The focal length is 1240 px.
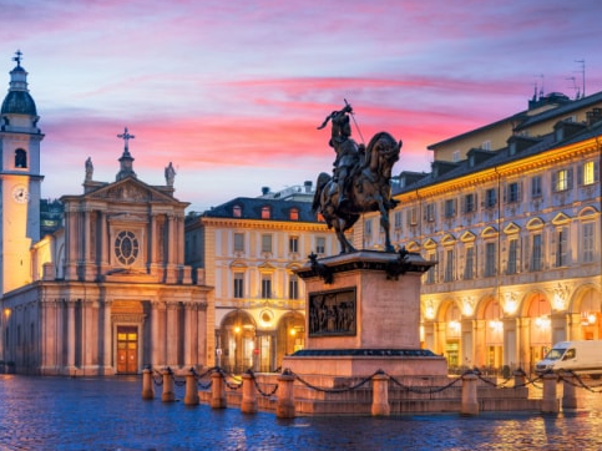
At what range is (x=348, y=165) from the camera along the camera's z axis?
31924mm

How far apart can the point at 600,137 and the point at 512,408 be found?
35.8m

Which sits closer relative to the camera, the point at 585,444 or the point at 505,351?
the point at 585,444

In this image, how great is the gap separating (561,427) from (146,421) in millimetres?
8868

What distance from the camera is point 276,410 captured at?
95.7 ft

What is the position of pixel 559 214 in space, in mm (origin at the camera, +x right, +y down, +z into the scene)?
(13928, -573, 67324)

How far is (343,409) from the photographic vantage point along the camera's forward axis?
2813 cm

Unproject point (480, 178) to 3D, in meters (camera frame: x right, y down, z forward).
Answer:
(10.75, -2.80, 74.51)

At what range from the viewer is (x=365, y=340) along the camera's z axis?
96.6 ft

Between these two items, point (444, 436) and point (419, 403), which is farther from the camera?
point (419, 403)

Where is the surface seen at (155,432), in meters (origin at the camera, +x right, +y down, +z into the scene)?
(-2.79, 3.97, 23.56)

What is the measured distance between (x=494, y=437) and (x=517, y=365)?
49.0 meters

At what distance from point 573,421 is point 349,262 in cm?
655

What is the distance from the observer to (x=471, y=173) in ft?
246

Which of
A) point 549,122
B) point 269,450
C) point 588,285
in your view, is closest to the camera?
point 269,450

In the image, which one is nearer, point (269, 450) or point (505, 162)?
point (269, 450)

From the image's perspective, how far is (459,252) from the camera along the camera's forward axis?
7718 cm

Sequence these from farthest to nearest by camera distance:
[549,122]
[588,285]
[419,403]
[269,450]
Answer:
[549,122]
[588,285]
[419,403]
[269,450]

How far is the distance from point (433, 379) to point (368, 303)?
250cm

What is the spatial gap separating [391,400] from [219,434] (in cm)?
660

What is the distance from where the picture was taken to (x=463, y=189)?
76.6 meters

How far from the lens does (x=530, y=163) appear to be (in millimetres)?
69650

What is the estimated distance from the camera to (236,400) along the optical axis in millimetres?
32317
